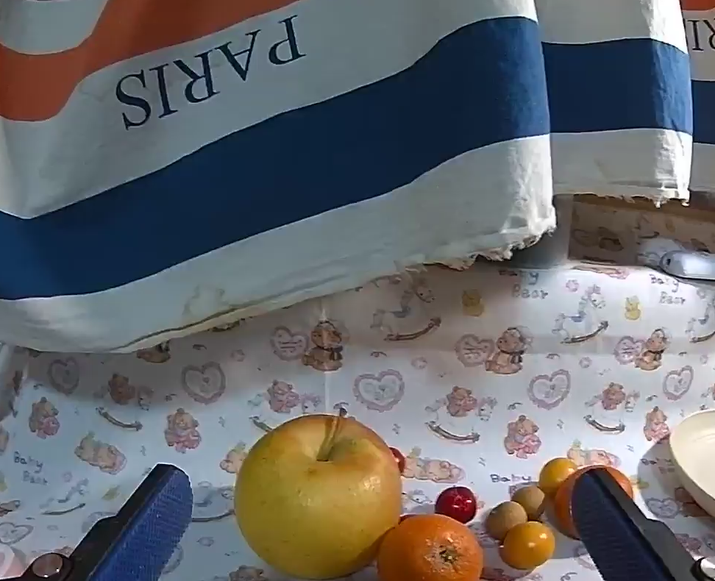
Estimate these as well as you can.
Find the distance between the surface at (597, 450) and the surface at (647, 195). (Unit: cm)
The distance is about 20.2cm.
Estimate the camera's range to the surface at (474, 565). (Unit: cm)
Somewhere near 17.3cm.
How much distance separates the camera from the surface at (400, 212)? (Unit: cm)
Close to 23.1cm.
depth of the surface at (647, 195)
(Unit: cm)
About 24.1cm.
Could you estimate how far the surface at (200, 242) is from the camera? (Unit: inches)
It's about 9.8in away.
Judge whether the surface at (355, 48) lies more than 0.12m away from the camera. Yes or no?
Yes
